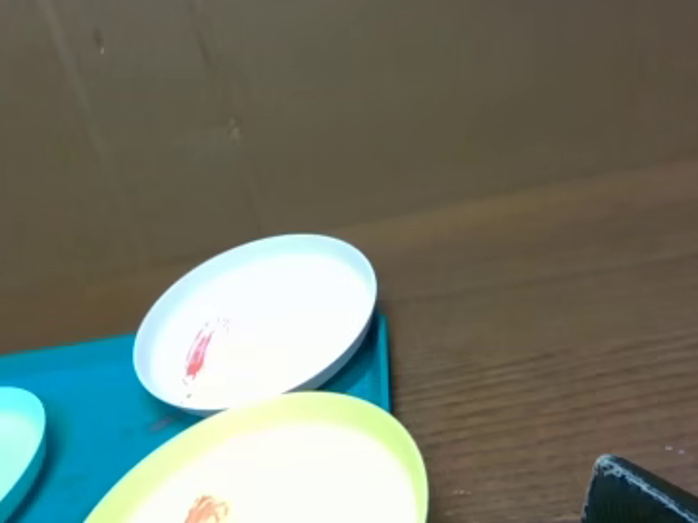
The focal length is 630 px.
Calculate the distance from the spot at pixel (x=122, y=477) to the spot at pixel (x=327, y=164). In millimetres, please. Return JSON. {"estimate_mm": 352}
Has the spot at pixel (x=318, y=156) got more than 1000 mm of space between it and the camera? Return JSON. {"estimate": false}
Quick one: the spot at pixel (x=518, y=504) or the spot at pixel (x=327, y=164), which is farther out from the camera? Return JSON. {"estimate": "spot at pixel (x=327, y=164)"}
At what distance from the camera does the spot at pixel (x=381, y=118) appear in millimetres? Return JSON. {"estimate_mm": 588}
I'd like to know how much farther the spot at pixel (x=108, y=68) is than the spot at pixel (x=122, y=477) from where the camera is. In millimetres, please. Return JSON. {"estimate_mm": 213}
